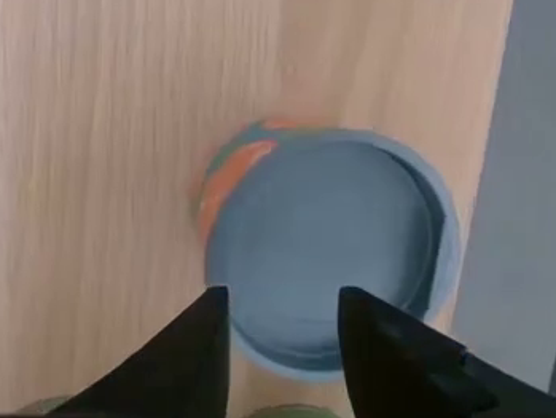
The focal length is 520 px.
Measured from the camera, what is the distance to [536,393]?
65 millimetres

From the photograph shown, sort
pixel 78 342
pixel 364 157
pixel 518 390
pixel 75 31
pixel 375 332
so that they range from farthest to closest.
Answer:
1. pixel 78 342
2. pixel 75 31
3. pixel 364 157
4. pixel 375 332
5. pixel 518 390

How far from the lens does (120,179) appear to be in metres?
0.168

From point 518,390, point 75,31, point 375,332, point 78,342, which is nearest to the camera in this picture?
point 518,390

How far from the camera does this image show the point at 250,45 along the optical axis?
0.169 meters

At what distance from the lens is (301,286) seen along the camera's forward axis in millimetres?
136

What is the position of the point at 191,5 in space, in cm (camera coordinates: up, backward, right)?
(6.3, -16.2, -2.7)

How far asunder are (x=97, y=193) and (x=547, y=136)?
141.5 cm

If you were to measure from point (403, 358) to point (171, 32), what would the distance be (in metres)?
0.127

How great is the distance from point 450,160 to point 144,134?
0.361ft

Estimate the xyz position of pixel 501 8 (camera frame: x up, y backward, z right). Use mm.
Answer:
(69, -186, 77)

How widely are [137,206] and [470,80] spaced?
12.5 cm

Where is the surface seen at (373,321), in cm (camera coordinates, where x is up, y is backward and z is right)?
(-1.9, -8.8, 1.6)

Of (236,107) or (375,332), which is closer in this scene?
(375,332)

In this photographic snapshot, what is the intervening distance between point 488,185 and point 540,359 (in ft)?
1.880

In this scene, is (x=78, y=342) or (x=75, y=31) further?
(x=78, y=342)

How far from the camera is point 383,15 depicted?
177 millimetres

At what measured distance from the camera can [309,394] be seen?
0.205 meters

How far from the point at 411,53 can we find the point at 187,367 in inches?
5.80

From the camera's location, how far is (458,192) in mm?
198

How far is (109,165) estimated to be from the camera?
166 millimetres

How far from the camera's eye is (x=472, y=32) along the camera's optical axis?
0.186m

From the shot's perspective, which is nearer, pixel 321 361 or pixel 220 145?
pixel 321 361
